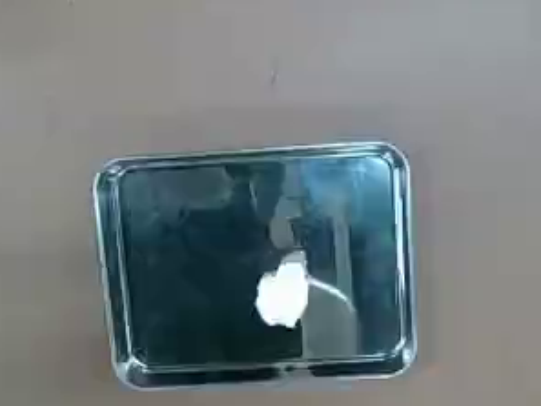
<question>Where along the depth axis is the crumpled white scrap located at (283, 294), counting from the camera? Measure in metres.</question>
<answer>0.614m</answer>
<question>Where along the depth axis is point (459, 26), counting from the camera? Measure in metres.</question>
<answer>0.576m</answer>
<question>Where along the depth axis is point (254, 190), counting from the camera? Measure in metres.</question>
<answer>0.604m</answer>
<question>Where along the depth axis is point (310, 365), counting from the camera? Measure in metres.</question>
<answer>0.619m</answer>
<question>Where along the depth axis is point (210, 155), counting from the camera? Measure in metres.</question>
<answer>0.605m</answer>
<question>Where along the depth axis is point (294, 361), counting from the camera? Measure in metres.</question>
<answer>0.620m</answer>
